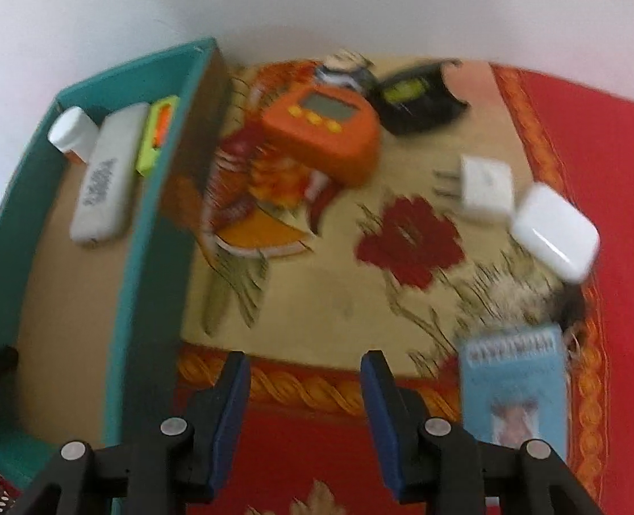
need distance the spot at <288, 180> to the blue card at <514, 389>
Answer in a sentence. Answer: The spot at <288, 180> and the blue card at <514, 389> sit about 0.176m from each other.
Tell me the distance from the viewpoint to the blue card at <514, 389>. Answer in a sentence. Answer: Along the camera's viewing axis, the blue card at <514, 389> is 0.141m out.
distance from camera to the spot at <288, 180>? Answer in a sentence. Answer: Relative to the camera, the spot at <288, 180> sits at a depth of 0.217m.
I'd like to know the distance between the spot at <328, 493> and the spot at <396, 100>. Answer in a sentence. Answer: Between the spot at <328, 493> and the spot at <396, 100>, the distance is 0.243m.
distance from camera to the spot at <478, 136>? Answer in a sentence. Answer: The camera is separated from the spot at <478, 136> by 0.208m.
